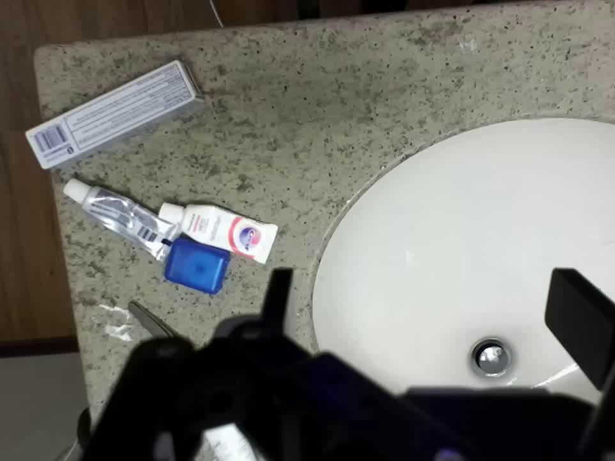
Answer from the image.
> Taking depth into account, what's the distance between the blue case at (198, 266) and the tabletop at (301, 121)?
6.1 inches
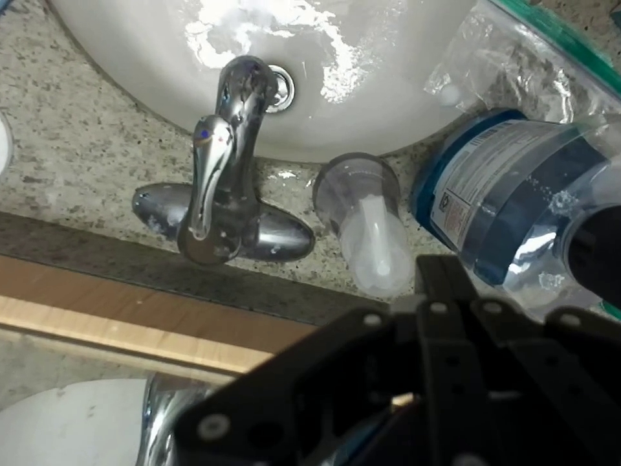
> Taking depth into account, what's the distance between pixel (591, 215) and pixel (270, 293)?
10.5 inches
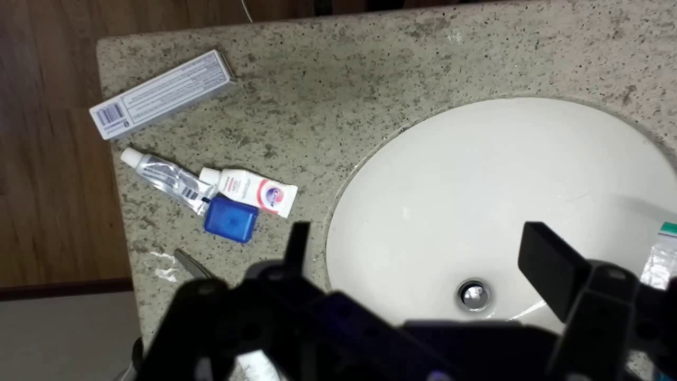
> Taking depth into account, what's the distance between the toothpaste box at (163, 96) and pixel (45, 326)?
43.3 inches
